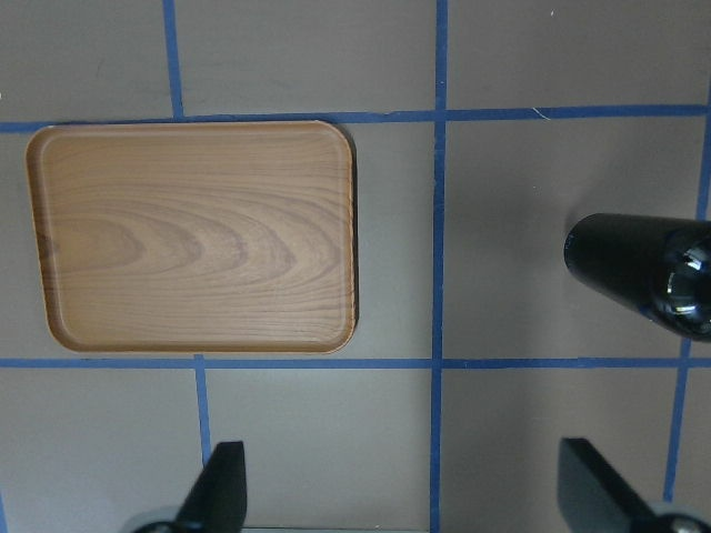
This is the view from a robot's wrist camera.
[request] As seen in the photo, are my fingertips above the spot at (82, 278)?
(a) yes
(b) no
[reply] (b) no
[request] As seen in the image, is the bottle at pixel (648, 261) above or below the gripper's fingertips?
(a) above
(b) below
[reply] (a) above
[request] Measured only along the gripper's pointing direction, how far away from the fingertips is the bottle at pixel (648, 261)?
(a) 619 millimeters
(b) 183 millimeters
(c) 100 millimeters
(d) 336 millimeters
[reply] (b) 183 millimeters
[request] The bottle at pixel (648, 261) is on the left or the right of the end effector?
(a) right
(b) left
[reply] (a) right
